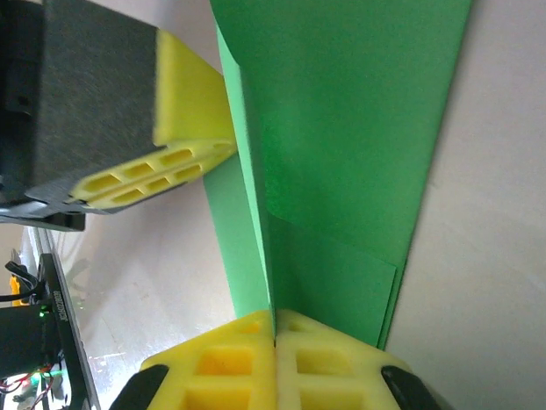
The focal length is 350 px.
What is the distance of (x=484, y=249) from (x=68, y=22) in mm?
120

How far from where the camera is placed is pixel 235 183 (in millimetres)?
135

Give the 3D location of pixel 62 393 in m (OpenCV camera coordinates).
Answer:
(-0.176, 0.158, 0.285)

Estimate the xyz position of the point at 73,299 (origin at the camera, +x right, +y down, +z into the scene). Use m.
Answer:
(-0.182, 0.087, 0.311)

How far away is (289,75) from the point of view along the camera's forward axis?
0.107 m

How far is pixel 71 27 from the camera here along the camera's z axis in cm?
9.5

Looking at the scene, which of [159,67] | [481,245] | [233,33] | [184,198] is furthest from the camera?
[184,198]

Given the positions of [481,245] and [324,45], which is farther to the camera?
[324,45]

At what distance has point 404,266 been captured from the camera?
83 millimetres

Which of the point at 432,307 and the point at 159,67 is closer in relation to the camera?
the point at 432,307

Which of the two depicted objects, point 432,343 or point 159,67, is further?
point 159,67

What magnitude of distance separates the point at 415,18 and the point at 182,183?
0.095 m

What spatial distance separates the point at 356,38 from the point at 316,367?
3.26 inches

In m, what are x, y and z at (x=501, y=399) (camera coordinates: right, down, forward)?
(0.044, 0.038, 0.067)

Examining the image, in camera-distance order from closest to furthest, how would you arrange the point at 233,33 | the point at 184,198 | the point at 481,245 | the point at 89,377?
the point at 481,245
the point at 233,33
the point at 184,198
the point at 89,377

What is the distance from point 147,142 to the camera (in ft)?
0.311

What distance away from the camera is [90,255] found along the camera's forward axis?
27.7cm

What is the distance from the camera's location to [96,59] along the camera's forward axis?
95 mm

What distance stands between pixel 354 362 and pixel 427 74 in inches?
2.59

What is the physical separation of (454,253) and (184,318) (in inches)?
4.85

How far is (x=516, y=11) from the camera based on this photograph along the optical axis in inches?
2.72

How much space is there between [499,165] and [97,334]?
272 millimetres

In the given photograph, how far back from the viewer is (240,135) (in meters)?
0.112
